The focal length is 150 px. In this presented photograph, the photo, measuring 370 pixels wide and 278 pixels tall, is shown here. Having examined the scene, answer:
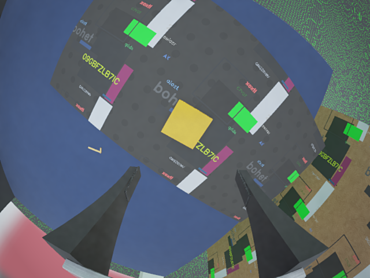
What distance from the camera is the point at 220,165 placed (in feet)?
0.839

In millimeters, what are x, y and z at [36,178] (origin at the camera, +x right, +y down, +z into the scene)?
(-515, 137, 318)

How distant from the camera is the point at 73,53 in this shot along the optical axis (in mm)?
182

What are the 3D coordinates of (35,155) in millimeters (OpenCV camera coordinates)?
(-440, 47, 277)

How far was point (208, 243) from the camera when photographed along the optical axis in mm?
373

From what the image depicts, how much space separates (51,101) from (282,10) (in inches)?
50.23

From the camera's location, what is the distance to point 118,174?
0.277 meters

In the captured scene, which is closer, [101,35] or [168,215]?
[101,35]

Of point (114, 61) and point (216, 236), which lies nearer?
point (114, 61)

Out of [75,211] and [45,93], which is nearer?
[45,93]

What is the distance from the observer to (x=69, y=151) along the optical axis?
0.263 meters

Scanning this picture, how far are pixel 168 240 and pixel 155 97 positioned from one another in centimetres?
39.7

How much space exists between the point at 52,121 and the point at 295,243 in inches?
15.88

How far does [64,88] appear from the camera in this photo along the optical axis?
0.207 m

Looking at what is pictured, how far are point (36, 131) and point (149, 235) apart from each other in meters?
0.428

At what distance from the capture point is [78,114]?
23.0 cm

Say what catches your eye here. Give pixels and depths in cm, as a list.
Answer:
- tile (186, 124): 22.4 cm
- hex key (96, 150): 25.5 cm

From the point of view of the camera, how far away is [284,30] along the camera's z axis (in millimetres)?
160
